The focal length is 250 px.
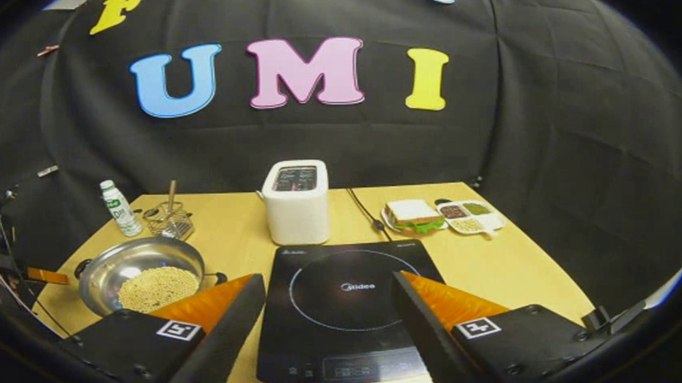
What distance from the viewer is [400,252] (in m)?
0.413

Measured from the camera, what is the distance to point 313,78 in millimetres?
644

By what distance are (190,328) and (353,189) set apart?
0.703 m

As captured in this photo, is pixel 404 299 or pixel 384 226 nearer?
pixel 404 299

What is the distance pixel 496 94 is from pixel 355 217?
0.800m

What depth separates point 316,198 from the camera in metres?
0.434

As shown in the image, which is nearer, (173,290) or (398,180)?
(173,290)

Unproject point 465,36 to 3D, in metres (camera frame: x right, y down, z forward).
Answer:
(0.473, -0.647, 0.594)

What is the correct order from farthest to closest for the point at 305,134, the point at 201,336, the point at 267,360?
the point at 305,134
the point at 267,360
the point at 201,336

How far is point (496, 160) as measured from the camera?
0.842 meters

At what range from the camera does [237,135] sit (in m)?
0.708

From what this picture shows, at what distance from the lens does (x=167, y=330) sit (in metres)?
0.056

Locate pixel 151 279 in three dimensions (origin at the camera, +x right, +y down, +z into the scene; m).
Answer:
(-0.359, 0.190, 0.319)

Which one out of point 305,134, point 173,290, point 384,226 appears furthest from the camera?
point 305,134

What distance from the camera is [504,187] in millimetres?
827

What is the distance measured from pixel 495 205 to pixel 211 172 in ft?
3.719

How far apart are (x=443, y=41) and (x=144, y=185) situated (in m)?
1.280

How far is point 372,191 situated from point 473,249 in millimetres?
376

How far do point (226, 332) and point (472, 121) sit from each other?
97.6cm

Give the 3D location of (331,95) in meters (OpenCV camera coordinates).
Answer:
(-0.026, -0.330, 0.682)

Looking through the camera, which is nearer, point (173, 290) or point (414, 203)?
point (173, 290)

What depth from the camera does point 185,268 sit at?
0.360 m

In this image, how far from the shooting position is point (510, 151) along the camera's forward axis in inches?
30.12
